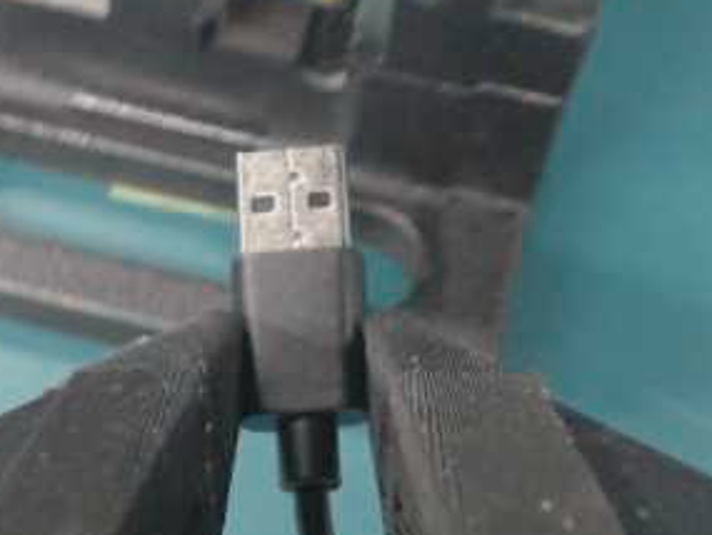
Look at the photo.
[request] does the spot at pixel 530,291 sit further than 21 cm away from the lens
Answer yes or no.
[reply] yes
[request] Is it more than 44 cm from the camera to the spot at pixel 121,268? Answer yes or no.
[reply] no
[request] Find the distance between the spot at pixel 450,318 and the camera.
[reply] About 26.8 cm.
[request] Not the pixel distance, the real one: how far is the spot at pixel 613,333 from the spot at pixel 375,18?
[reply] 7.5 cm or so.
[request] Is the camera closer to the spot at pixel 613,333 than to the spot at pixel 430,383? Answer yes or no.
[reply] no
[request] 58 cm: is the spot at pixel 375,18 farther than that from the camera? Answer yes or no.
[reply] no
